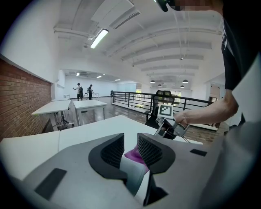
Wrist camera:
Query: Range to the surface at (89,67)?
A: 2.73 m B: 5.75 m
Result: A
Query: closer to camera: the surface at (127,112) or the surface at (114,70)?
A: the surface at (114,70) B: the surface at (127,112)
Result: B
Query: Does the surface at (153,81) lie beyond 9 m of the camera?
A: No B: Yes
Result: A
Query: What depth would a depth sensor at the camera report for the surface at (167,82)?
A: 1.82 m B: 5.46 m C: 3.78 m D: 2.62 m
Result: B
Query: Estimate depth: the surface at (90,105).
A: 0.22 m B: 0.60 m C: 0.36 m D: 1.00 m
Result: D
